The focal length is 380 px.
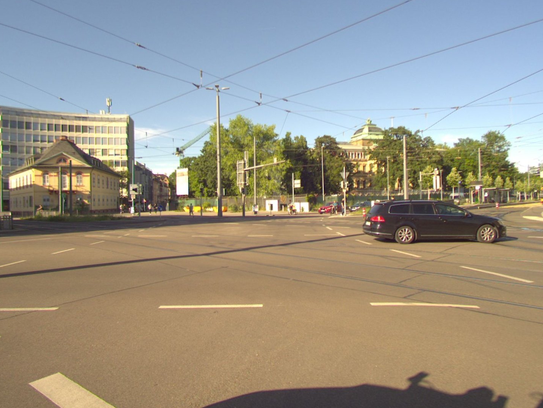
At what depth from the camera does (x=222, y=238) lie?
53.8 feet

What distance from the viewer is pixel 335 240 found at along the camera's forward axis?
1500 centimetres

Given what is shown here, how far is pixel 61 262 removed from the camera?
1013 cm

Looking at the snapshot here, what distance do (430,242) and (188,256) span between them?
8085 mm

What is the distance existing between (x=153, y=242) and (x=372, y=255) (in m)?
9.63

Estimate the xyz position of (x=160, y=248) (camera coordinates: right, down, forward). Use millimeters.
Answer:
(-3959, 1546, 13323)

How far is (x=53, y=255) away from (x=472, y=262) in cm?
1181

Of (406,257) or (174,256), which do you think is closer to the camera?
(406,257)

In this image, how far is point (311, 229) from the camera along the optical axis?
19.9 meters

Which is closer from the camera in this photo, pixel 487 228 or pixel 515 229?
pixel 487 228

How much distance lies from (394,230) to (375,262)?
3829 millimetres

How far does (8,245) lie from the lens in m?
15.5

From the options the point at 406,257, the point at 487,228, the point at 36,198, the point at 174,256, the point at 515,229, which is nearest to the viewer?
the point at 406,257

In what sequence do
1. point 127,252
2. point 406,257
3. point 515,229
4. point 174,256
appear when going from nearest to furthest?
point 406,257 → point 174,256 → point 127,252 → point 515,229

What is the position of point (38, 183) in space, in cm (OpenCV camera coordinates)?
(-4313, -376, 6782)

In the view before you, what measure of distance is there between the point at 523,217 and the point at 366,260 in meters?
24.4

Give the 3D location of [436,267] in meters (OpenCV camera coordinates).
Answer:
(3.56, 1.32, 8.41)

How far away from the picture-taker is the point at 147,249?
13.3 metres

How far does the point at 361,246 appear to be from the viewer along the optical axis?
12602 millimetres

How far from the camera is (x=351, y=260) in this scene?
9.68 meters

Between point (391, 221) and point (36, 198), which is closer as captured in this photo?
point (391, 221)

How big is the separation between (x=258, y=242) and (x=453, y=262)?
7.29 metres

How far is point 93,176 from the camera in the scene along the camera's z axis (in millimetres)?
74043
